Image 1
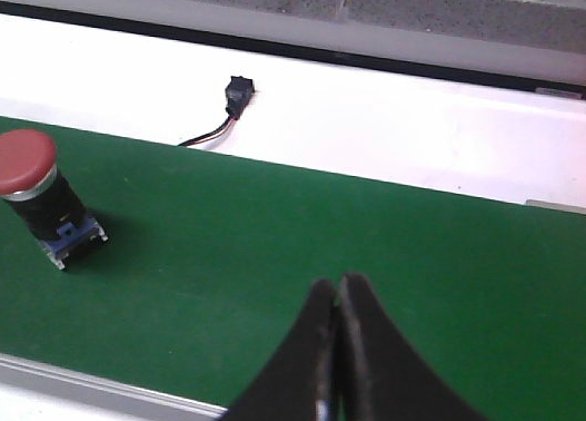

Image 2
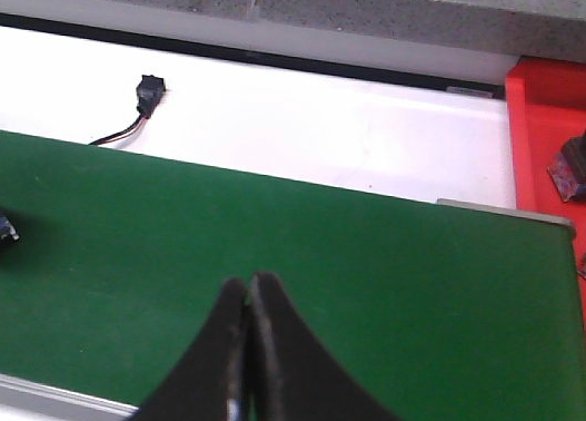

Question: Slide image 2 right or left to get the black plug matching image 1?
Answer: Right.

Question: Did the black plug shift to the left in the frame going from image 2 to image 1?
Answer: No.

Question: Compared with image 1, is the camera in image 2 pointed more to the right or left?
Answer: Right.

